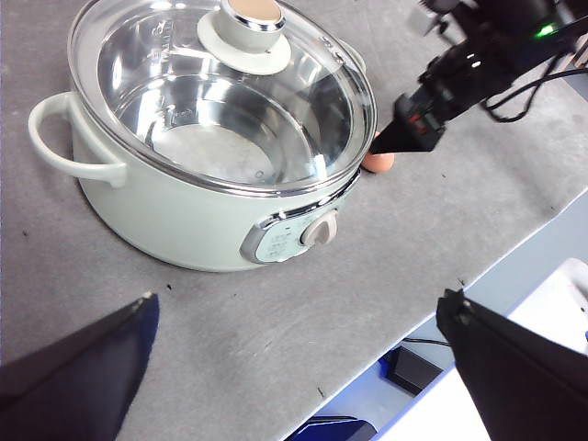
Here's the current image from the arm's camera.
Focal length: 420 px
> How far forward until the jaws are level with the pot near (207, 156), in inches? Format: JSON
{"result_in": 12.5}
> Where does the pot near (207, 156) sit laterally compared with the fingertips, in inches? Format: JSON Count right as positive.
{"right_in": -3.8}
